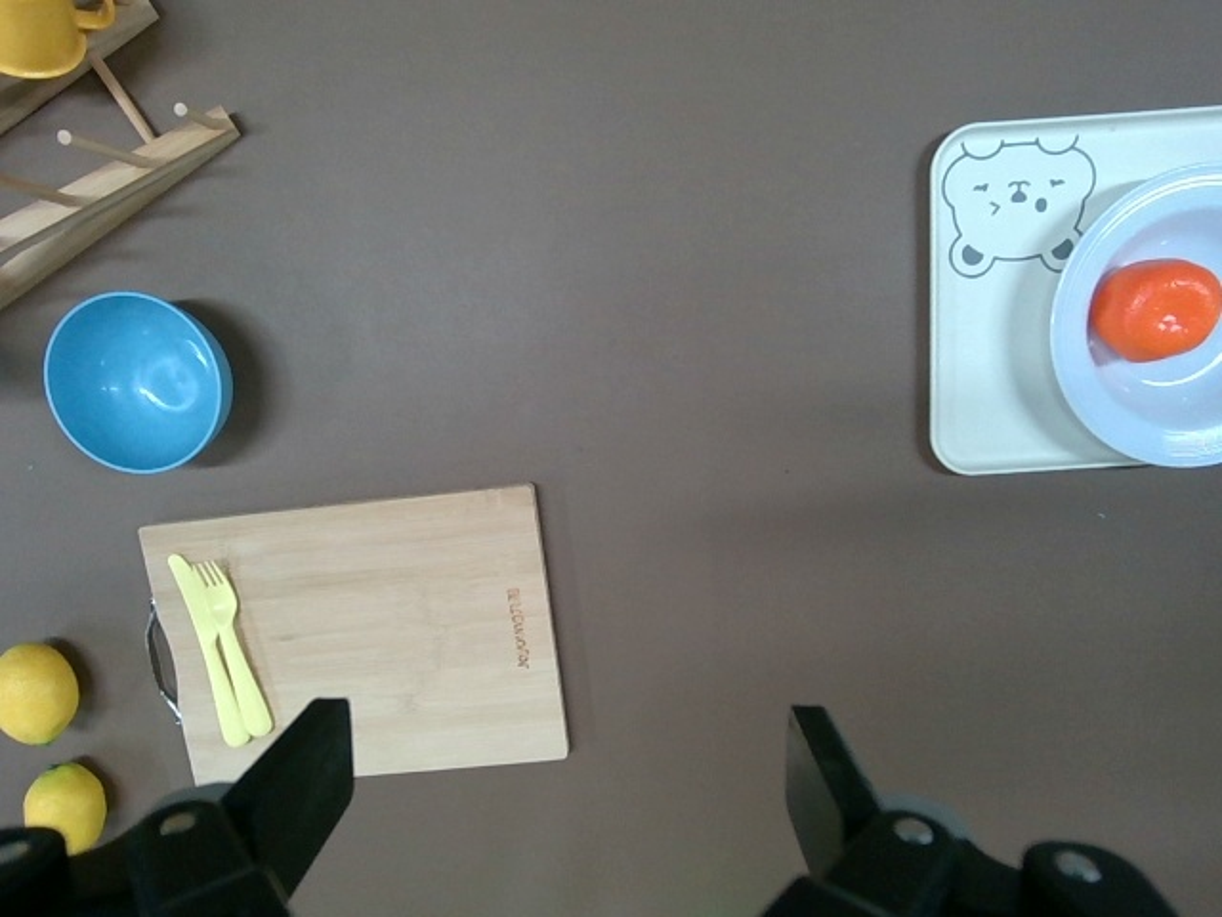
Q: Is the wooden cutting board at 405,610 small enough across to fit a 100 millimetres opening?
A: No.
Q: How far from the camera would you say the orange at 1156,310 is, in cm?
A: I'd say 52.2 centimetres.
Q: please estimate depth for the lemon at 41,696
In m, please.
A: It's about 0.599 metres away.
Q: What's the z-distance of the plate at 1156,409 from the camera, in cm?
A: 58.7 centimetres or so.
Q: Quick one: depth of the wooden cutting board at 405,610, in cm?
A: Its depth is about 61.1 centimetres.
